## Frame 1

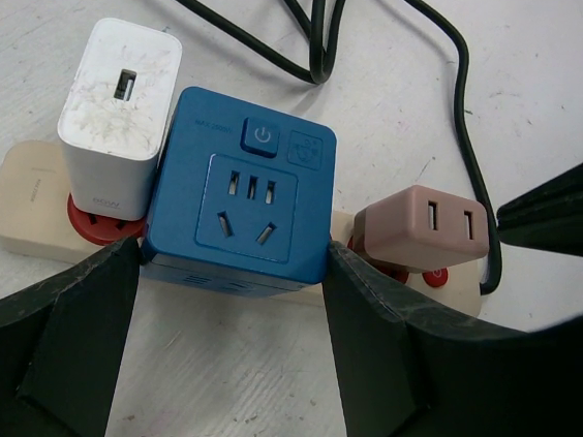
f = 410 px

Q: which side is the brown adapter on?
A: Right.
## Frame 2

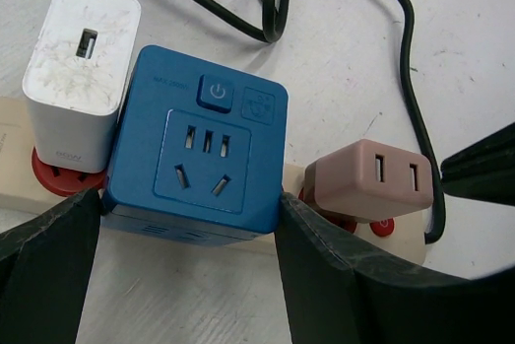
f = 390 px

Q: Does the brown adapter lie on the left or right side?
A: Right.
